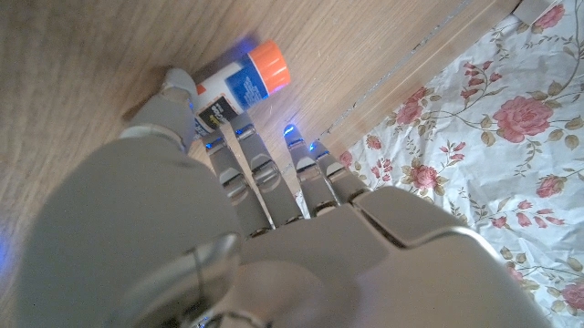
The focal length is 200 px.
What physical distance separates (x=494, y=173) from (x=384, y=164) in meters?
0.212

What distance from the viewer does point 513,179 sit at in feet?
1.359

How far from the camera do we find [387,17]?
20.2 cm

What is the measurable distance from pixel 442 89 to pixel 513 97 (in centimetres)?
12.3

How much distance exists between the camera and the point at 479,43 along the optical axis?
466 millimetres

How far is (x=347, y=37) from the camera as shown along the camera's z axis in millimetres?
192

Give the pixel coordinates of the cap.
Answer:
[270, 65]

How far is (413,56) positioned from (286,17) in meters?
0.275

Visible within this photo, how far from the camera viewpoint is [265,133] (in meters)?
0.247

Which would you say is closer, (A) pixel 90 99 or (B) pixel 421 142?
(A) pixel 90 99

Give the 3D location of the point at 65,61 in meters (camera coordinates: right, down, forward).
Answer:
(-0.100, -0.044, 0.092)

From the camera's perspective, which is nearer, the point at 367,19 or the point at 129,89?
the point at 129,89

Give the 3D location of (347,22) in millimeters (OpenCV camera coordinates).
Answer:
(51, -116, 176)

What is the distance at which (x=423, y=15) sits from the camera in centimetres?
24.0

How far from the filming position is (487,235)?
0.435 metres

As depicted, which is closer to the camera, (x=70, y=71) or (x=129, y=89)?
(x=70, y=71)

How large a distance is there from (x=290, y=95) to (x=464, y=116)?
462mm

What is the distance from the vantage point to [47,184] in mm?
135
